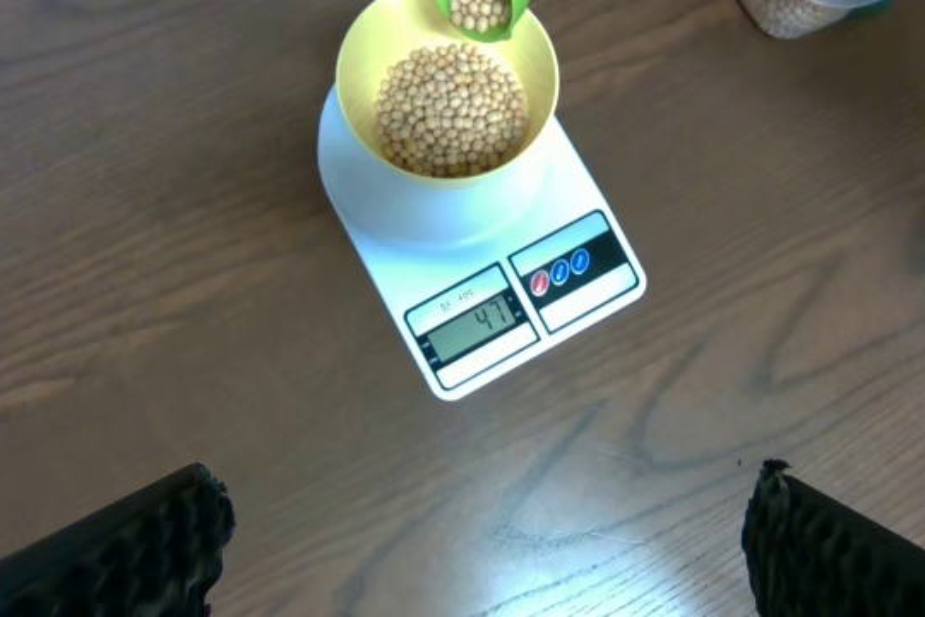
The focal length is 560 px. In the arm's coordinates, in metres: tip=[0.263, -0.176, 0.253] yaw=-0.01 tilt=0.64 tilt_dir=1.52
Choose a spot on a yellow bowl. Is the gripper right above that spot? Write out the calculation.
Yellow bowl: at (369, 53)
Spot straight below the gripper: (478, 438)
Offset right in the picture ~ -0.066 m
Offset up in the picture ~ 0.216 m
Picture right, in the arm's axes = (cos(yaw), sin(yaw)) = (cos(-0.01), sin(-0.01)) = (1.000, -0.010)
Picture up, in the arm's axes = (-sin(yaw), cos(yaw)) = (0.010, 1.000)
Move = offset right * picture right + offset up * picture up = -0.066 * (1.000, -0.010) + 0.216 * (0.010, 1.000) = (-0.064, 0.217) m
Target = tip + move = (0.263, -0.176) + (-0.064, 0.217) = (0.199, 0.041) m
Length of the move = sqrt((-0.064)**2 + 0.217**2) = 0.226 m
Lined up (within 0.02 m)? 0.226 >= 0.02, so no
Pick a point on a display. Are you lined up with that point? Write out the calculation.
Display: at (463, 333)
Spot straight below the gripper: (478, 438)
Offset right in the picture ~ -0.011 m
Offset up in the picture ~ 0.063 m
Picture right, in the arm's axes = (cos(yaw), sin(yaw)) = (cos(-0.01), sin(-0.01)) = (1.000, -0.010)
Picture up, in the arm's axes = (-sin(yaw), cos(yaw)) = (0.010, 1.000)
Move = offset right * picture right + offset up * picture up = -0.011 * (1.000, -0.010) + 0.063 * (0.010, 1.000) = (-0.010, 0.063) m
Target = tip + move = (0.263, -0.176) + (-0.010, 0.063) = (0.253, -0.113) m
Length of the move = sqrt((-0.010)**2 + 0.063**2) = 0.064 m
Lined up (within 0.02 m)? 0.064 >= 0.02, so no
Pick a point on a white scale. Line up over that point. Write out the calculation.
White scale: at (497, 292)
Spot straight below the gripper: (478, 438)
Offset right in the picture ~ 0.010 m
Offset up in the picture ~ 0.088 m
Picture right, in the arm's axes = (cos(yaw), sin(yaw)) = (cos(-0.01), sin(-0.01)) = (1.000, -0.010)
Picture up, in the arm's axes = (-sin(yaw), cos(yaw)) = (0.010, 1.000)
Move = offset right * picture right + offset up * picture up = 0.010 * (1.000, -0.010) + 0.088 * (0.010, 1.000) = (0.011, 0.088) m
Target = tip + move = (0.263, -0.176) + (0.011, 0.088) = (0.274, -0.088) m
Length of the move = sqrt(0.011**2 + 0.088**2) = 0.089 m
Lined up already (within 0.02 m)? 0.089 >= 0.02, so no
